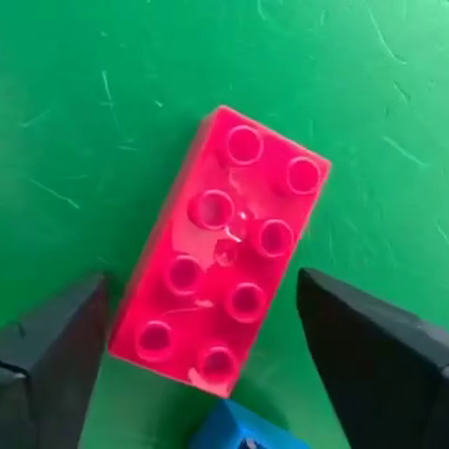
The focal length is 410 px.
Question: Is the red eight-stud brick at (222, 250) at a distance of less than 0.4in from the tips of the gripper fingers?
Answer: no

